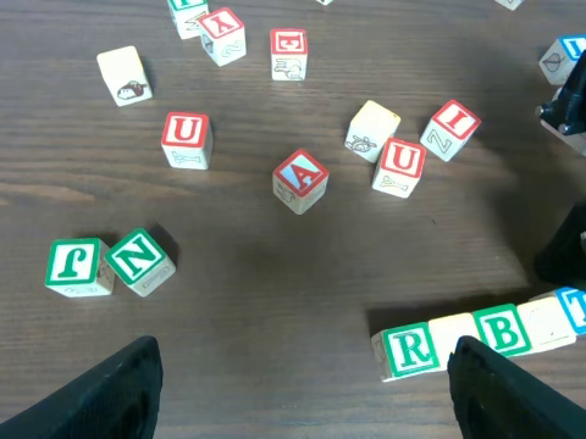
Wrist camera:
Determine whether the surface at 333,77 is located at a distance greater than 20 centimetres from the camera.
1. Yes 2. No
1
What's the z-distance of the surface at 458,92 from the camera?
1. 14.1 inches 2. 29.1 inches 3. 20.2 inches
1
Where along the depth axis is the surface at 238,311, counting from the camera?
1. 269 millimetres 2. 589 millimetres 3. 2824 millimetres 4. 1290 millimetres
1
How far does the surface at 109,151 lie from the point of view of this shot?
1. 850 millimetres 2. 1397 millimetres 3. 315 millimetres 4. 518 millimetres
3
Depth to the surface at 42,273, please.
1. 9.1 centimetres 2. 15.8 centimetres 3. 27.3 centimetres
3
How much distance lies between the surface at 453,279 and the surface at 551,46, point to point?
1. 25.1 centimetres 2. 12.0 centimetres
1
